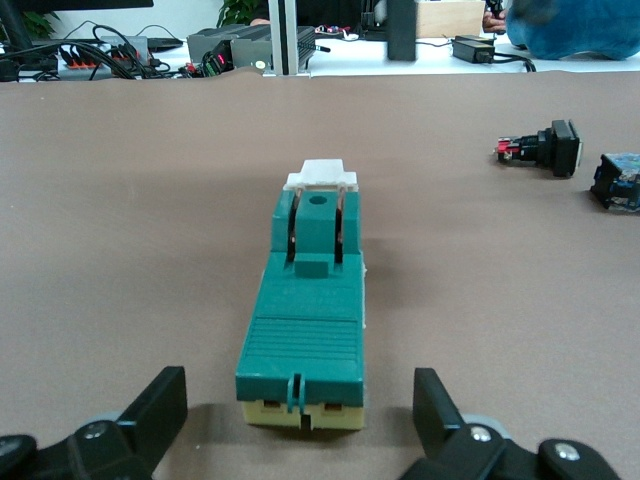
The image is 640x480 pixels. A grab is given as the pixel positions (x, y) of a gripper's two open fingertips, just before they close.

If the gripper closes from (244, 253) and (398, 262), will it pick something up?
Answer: Yes

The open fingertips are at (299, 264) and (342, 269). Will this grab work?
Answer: No

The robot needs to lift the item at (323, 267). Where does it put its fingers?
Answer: [[249, 279], [387, 285]]

